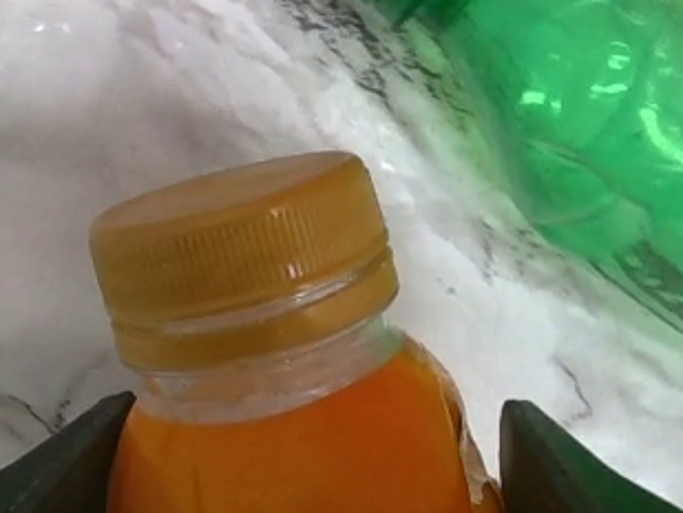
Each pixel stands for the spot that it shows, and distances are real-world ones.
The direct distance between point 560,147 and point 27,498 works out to 9 cm.
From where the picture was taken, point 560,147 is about 13 cm away.
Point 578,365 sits 18 cm from the camera.
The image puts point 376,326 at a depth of 11 cm.
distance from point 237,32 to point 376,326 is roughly 6 cm
